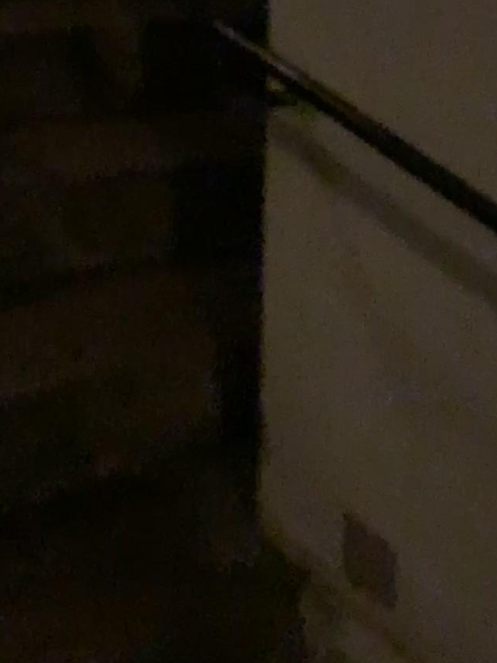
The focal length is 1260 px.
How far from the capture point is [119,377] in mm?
1898

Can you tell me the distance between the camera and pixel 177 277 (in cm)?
215

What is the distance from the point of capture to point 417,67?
1.33 m

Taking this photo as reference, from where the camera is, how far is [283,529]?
1.75 m

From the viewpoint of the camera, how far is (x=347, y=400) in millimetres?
1557

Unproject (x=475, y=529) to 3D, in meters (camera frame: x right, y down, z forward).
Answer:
(0.25, 0.22, 1.42)

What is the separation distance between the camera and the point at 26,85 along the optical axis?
228cm

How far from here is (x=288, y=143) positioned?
1.55 metres

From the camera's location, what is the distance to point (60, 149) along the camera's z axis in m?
2.18

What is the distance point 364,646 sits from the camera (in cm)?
162
